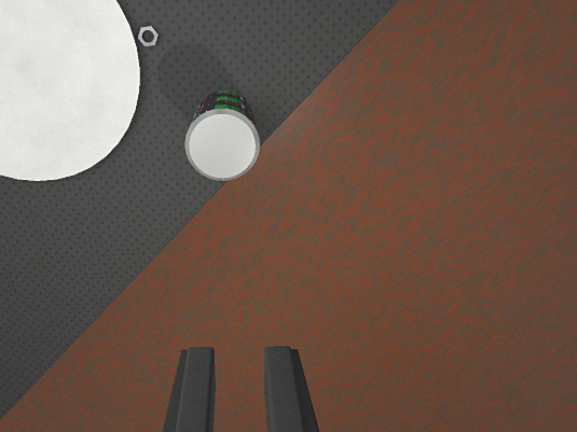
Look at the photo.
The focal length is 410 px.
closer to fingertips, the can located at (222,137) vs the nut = can
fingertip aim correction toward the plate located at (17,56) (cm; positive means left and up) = (24, 8)
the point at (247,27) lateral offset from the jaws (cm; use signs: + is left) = -1
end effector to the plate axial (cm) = 36
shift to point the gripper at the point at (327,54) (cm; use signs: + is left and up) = (-10, 8)
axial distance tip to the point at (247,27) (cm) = 37
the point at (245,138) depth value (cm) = 36
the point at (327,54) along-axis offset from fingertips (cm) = 37
